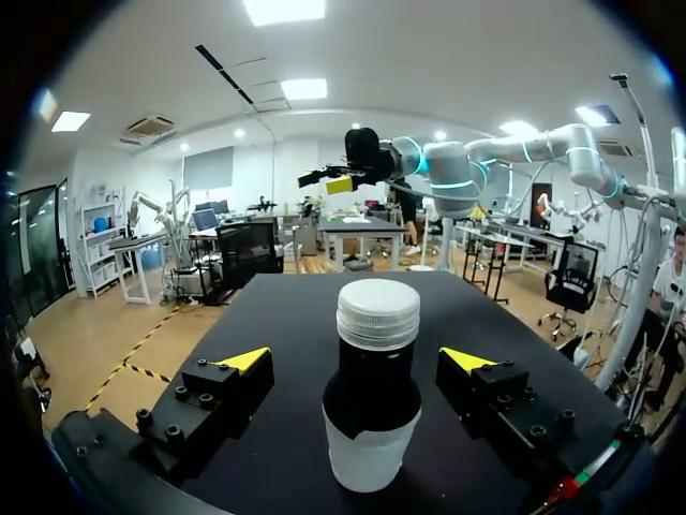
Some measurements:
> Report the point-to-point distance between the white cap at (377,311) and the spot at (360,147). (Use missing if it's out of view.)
37.5 cm.
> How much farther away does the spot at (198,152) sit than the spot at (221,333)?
314.1 cm.
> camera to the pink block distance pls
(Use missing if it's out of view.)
missing
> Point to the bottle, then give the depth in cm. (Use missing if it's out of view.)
(372,420), 10.0 cm
